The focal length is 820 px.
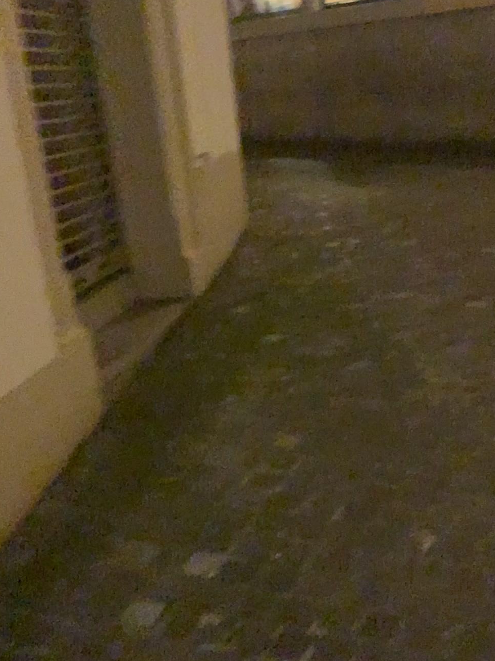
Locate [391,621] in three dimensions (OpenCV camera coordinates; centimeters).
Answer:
(32, 65, 181)

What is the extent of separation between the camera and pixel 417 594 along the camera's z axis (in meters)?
1.87

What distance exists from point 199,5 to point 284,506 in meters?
2.99

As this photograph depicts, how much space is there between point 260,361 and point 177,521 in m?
1.08

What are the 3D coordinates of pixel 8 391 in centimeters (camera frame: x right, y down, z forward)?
(-67, 17, 235)

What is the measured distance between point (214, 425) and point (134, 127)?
1.70 metres

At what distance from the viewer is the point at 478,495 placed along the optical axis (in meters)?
2.22

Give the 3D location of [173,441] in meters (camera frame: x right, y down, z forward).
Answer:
(-0.24, 0.36, 2.66)

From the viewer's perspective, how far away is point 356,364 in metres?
3.09

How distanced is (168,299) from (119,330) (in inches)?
18.5

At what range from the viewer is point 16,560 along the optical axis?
2.15m

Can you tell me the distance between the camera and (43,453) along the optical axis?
2520 mm

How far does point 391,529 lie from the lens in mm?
2114

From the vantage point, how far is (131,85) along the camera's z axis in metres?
3.75

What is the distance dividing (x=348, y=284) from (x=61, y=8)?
1776 mm

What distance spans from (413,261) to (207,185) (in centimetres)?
118

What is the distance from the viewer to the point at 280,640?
179 cm

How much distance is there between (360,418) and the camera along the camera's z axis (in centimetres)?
269
